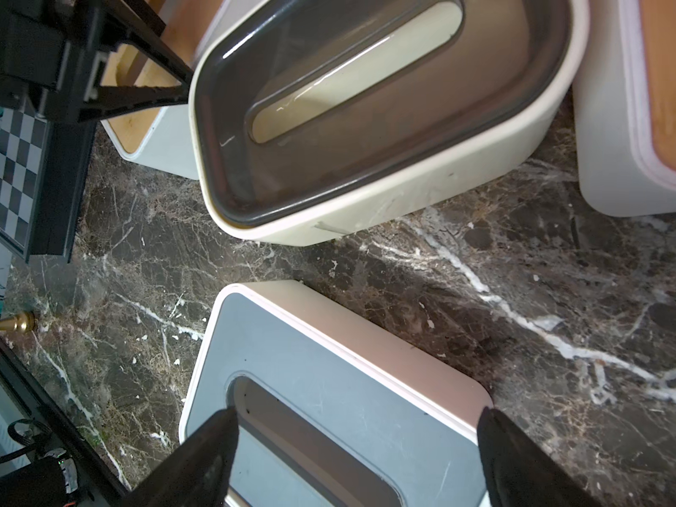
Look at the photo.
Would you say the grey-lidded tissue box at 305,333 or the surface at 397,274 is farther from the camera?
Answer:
the surface at 397,274
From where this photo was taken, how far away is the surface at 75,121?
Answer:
16.6 cm
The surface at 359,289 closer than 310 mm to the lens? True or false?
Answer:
true
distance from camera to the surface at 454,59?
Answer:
12.0 cm
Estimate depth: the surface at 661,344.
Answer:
13.4 cm
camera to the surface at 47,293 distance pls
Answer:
40.9 cm
